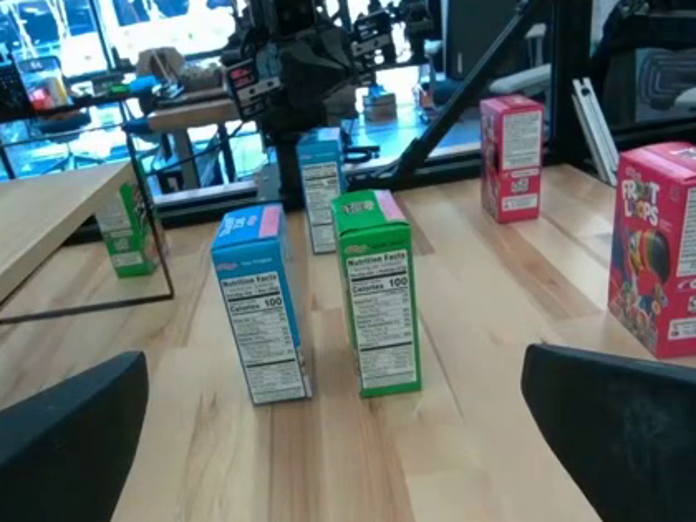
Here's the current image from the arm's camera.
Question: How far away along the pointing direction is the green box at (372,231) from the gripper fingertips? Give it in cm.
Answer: About 22.0cm, forward only.

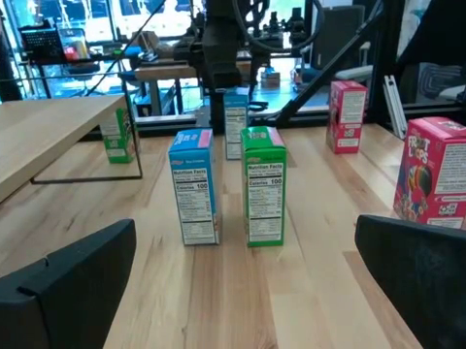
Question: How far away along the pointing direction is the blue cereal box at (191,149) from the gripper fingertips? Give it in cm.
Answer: About 23.0cm, forward only.

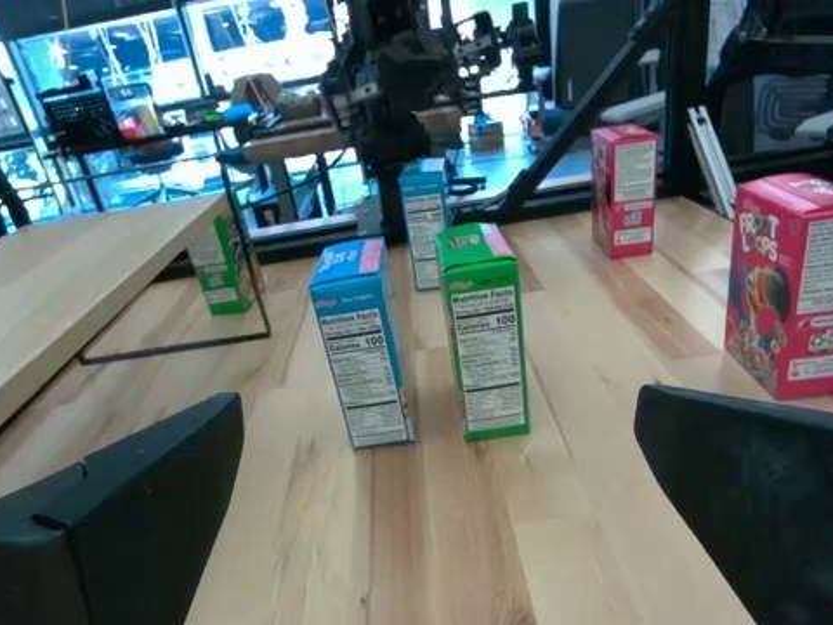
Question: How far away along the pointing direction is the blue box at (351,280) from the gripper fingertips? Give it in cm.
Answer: About 22.9cm, forward only.

